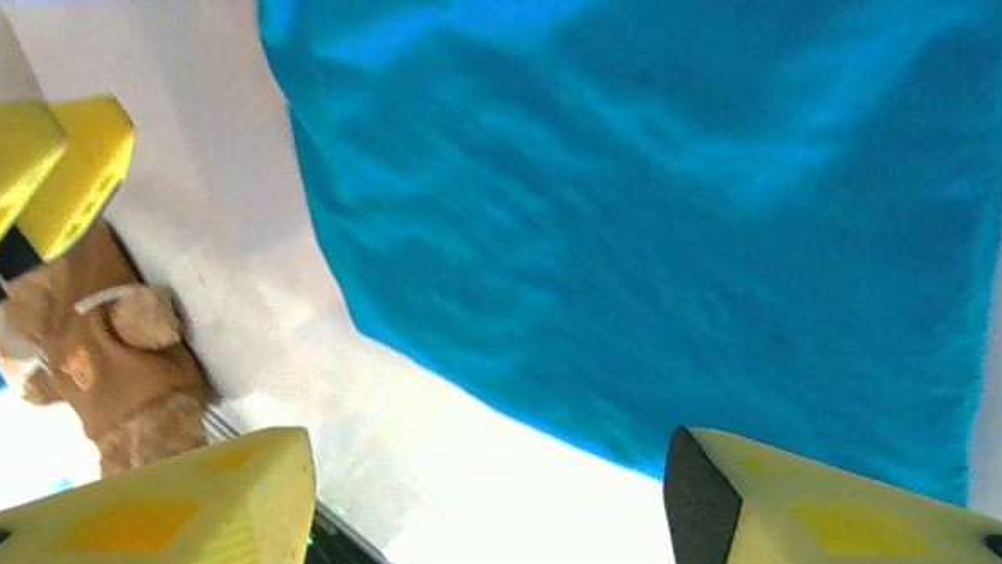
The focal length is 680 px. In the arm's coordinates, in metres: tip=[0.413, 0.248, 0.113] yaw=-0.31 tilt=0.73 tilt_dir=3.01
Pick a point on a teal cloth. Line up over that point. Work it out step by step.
Teal cloth: at (648, 83)
Where the gripper would land: (753, 210)
Error right in the picture: about -0.030 m
Error up in the picture: about 0.021 m
Picture right, in the arm's axes = (cos(yaw), sin(yaw)) = (cos(-0.31), sin(-0.31)) = (0.952, -0.305)
Picture up, in the arm's axes = (-sin(yaw), cos(yaw)) = (0.305, 0.952)
Move = error right * picture right + error up * picture up = -0.030 * (0.952, -0.305) + 0.021 * (0.305, 0.952) = (-0.022, 0.029) m
Target = tip + move = (0.413, 0.248) + (-0.022, 0.029) = (0.391, 0.277) m
Length of the move = sqrt((-0.022)^2 + 0.029^2) = 0.036 m
Lined up already (within 0.02 m)? 0.036 >= 0.02, so no
